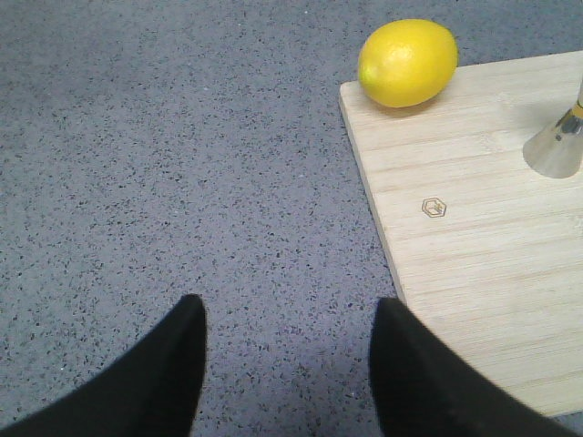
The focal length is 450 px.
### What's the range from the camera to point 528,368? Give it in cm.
About 26.4 centimeters.

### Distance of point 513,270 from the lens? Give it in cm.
About 29.6 centimeters.

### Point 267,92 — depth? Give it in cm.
About 41.8 centimeters.

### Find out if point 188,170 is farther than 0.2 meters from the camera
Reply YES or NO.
YES.

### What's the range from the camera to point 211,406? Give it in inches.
About 10.8 inches.

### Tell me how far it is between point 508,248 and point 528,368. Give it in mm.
About 77 millimeters.

